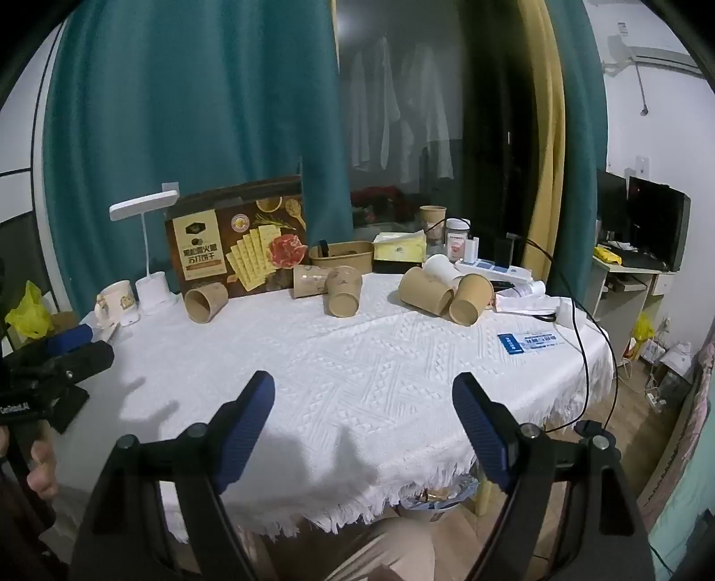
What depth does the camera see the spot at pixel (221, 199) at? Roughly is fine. 51 cm or so.
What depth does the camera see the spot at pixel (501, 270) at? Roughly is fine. 59 cm or so.
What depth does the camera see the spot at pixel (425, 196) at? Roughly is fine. 126 cm or so.
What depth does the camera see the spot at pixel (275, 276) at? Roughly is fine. 62 cm or so.
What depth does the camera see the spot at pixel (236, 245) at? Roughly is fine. 56 cm or so.
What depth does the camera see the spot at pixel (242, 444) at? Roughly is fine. 7 cm or so.
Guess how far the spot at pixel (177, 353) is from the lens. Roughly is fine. 41 cm from the camera.
